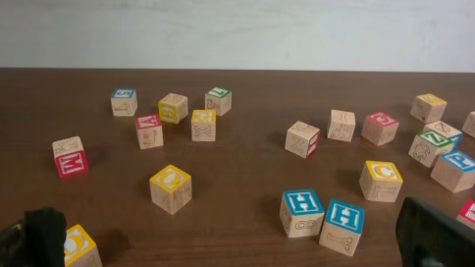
**Question:** which closer to fingertip, the wooden cube seen at (172, 183) or the yellow-faced cube seen at (381, 178)
Return JSON.
**Answer:** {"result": "wooden cube"}

